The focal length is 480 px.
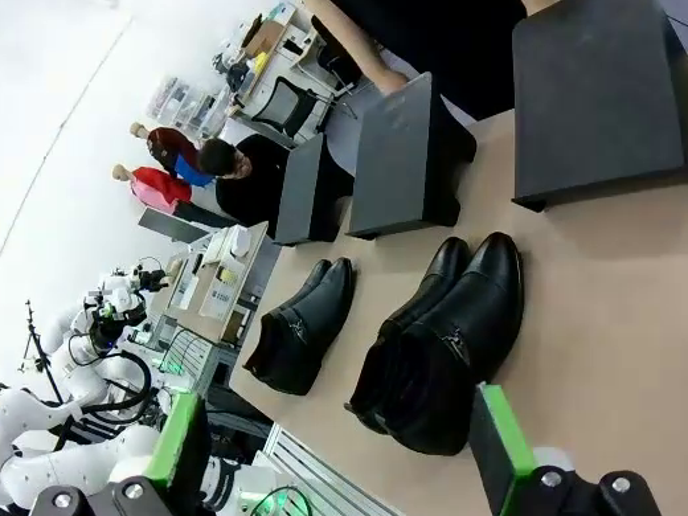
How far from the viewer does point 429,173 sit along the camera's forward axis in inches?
26.95

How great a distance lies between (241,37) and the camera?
209.98 inches

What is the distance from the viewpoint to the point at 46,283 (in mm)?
4434

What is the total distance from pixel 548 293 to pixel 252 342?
0.876 metres

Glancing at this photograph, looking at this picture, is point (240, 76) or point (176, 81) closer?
point (240, 76)

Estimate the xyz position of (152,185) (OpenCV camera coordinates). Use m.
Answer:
(-2.132, -0.819, 5.044)

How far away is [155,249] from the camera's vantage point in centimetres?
522.2

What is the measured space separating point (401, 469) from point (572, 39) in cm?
55.2

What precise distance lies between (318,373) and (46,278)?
4.755m

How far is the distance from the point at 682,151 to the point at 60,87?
5951mm

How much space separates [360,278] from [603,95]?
0.553 m

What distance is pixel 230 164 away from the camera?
2.237 m

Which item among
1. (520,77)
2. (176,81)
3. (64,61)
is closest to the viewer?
(520,77)

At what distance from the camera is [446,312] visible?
20.30 inches

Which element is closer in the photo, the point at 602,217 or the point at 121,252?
the point at 602,217

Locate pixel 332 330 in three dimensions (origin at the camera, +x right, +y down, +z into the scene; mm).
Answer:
(-20, 128, 848)

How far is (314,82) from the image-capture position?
436.0cm

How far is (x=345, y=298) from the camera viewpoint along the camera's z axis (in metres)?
0.862

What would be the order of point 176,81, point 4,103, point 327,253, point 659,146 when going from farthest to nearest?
1. point 176,81
2. point 4,103
3. point 327,253
4. point 659,146

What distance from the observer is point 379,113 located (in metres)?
0.836

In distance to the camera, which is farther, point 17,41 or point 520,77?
point 17,41

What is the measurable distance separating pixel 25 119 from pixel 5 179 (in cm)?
73.4

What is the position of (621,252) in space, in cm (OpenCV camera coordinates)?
(28.2, -0.8, 43.2)
